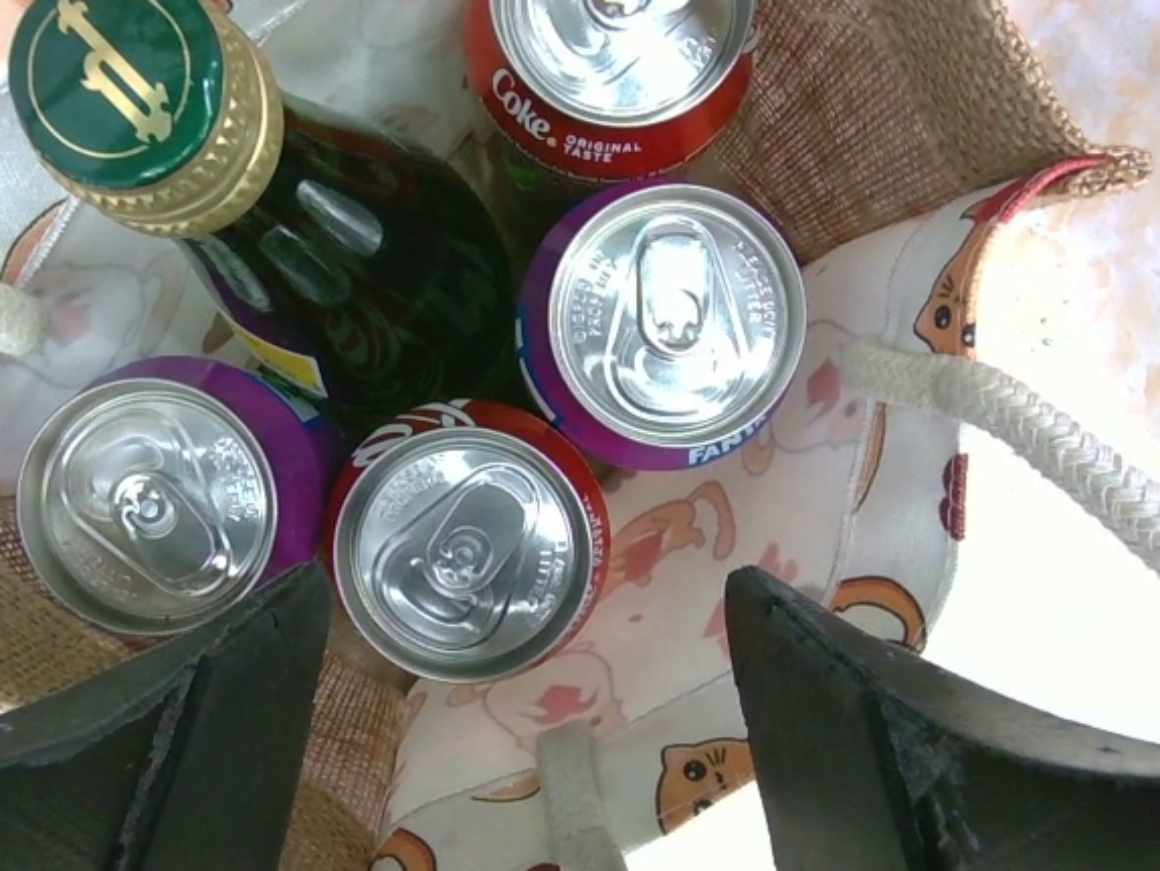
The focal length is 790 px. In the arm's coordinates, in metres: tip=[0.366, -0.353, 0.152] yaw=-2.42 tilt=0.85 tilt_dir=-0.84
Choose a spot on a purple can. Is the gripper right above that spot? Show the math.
Purple can: pixel (663, 298)
Spot straight below the gripper: (530, 579)
Error right in the picture: about 0.028 m
Error up in the picture: about 0.057 m
Picture right, in the arm's axes = (cos(yaw), sin(yaw)) = (cos(-2.42), sin(-2.42)) = (-0.751, -0.661)
Picture up, in the arm's axes = (-sin(yaw), cos(yaw)) = (0.661, -0.751)
Move = error right * picture right + error up * picture up = 0.028 * (-0.751, -0.661) + 0.057 * (0.661, -0.751) = (0.017, -0.061) m
Goal = tip + move = (0.366, -0.353) + (0.017, -0.061) = (0.383, -0.414) m
Length of the move = sqrt(0.017^2 + (-0.061)^2) = 0.063 m
Lined up (within 0.02 m)? 0.063 >= 0.02, so no
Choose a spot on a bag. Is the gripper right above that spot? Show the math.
Bag: pixel (950, 136)
Spot straight below the gripper: (530, 579)
Error right in the picture: about 0.080 m
Error up in the picture: about 0.085 m
Picture right, in the arm's axes = (cos(yaw), sin(yaw)) = (cos(-2.42), sin(-2.42)) = (-0.751, -0.661)
Picture up, in the arm's axes = (-sin(yaw), cos(yaw)) = (0.661, -0.751)
Move = error right * picture right + error up * picture up = 0.080 * (-0.751, -0.661) + 0.085 * (0.661, -0.751) = (-0.004, -0.117) m
Goal = tip + move = (0.366, -0.353) + (-0.004, -0.117) = (0.362, -0.470) m
Length of the move = sqrt((-0.004)^2 + (-0.117)^2) = 0.117 m
Lined up (within 0.02 m)? 0.117 >= 0.02, so no
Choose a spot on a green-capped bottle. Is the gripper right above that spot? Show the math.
Green-capped bottle: pixel (348, 257)
Spot straight below the gripper: (530, 579)
Error right in the picture: about -0.034 m
Error up in the picture: about 0.062 m
Picture right, in the arm's axes = (cos(yaw), sin(yaw)) = (cos(-2.42), sin(-2.42)) = (-0.751, -0.661)
Picture up, in the arm's axes = (-sin(yaw), cos(yaw)) = (0.661, -0.751)
Move = error right * picture right + error up * picture up = -0.034 * (-0.751, -0.661) + 0.062 * (0.661, -0.751) = (0.067, -0.024) m
Goal = tip + move = (0.366, -0.353) + (0.067, -0.024) = (0.433, -0.377) m
Length of the move = sqrt(0.067^2 + (-0.024)^2) = 0.071 m
Lined up (within 0.02 m)? 0.071 >= 0.02, so no
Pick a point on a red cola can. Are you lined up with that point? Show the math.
Red cola can: pixel (465, 526)
Spot straight below the gripper: (530, 579)
Error right in the picture: about -0.013 m
Error up in the picture: about 0.010 m
Picture right, in the arm's axes = (cos(yaw), sin(yaw)) = (cos(-2.42), sin(-2.42)) = (-0.751, -0.661)
Picture up, in the arm's axes = (-sin(yaw), cos(yaw)) = (0.661, -0.751)
Move = error right * picture right + error up * picture up = -0.013 * (-0.751, -0.661) + 0.010 * (0.661, -0.751) = (0.016, 0.001) m
Goal = tip + move = (0.366, -0.353) + (0.016, 0.001) = (0.382, -0.352) m
Length of the move = sqrt(0.016^2 + 0.001^2) = 0.016 m
Lined up (within 0.02 m)? 0.016 < 0.02, so yes
